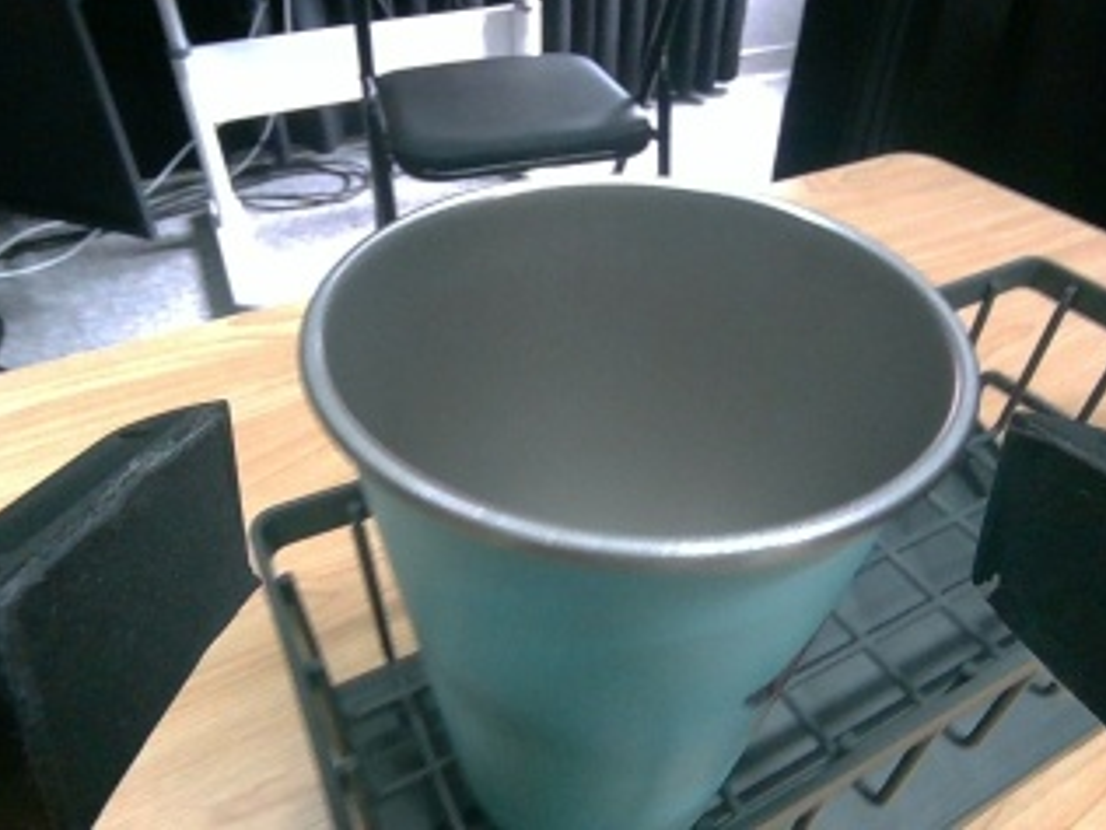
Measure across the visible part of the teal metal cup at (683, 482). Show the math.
True size ≈ 8.4 cm
Edges: (563, 187), (765, 683)
Apparent size = √((765 - 563)² + (683 - 187)²) = 536 px
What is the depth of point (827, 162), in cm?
133.1
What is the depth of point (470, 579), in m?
0.081
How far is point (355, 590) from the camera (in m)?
0.259
